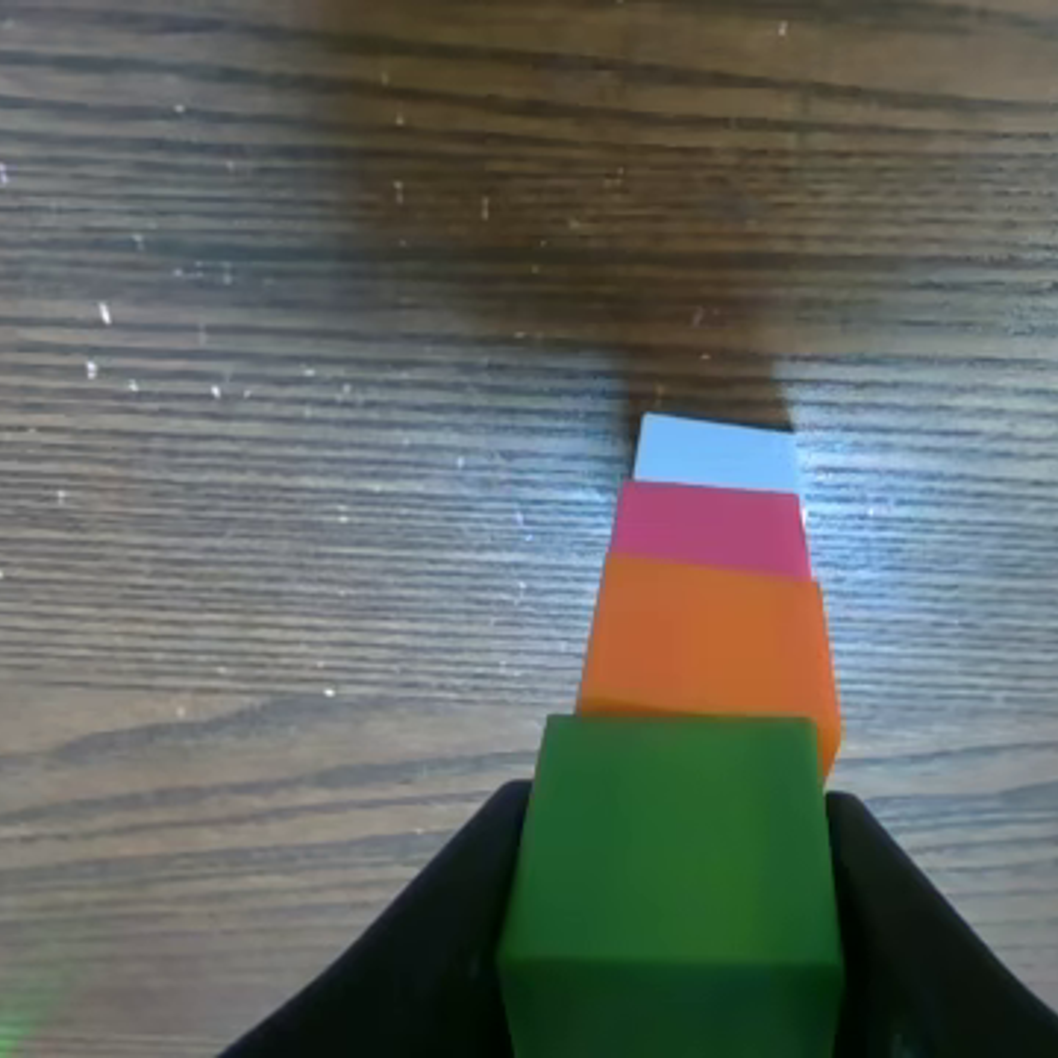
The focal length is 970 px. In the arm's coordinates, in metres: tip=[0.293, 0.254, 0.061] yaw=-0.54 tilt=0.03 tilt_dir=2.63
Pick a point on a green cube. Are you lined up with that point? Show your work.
Green cube: pixel (674, 839)
Spot straight below the gripper: (694, 504)
Gap right in the picture ≈ 0.000 m
Gap up in the picture ≈ 0.014 m, after correcting for the viewing angle (in raw pixels, the point is below the landing spot)
Picture right, in the arm's axes = (cos(yaw), sin(yaw)) = (cos(-0.54), sin(-0.54)) = (0.858, -0.514)
Picture up, in the arm's axes = (-sin(yaw), cos(yaw)) = (0.514, 0.858)
Move = gap right × picture right + gap up × picture up = 0.000 × (0.858, -0.514) + 0.014 × (0.514, 0.858) = (0.007, 0.012) m
Target = tip + move = (0.293, 0.254) + (0.007, 0.012) = (0.300, 0.266) m
Length of the move = √(0.007² + 0.012²) = 0.014 m
Lined up (within 0.02 m)? 0.014 < 0.02, so yes
